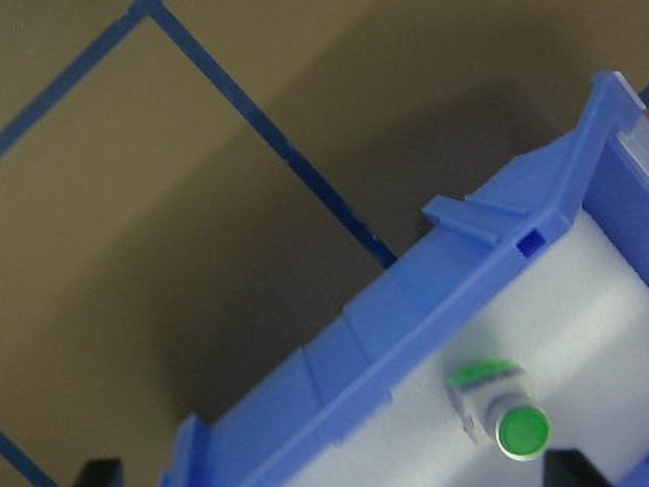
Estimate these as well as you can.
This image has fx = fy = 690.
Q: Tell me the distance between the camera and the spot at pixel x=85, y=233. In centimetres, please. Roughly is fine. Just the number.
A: 38
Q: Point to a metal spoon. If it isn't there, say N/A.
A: N/A
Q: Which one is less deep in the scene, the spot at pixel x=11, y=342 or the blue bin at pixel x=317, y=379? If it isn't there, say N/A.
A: blue bin at pixel x=317, y=379
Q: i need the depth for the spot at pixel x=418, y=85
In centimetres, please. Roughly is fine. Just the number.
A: 39
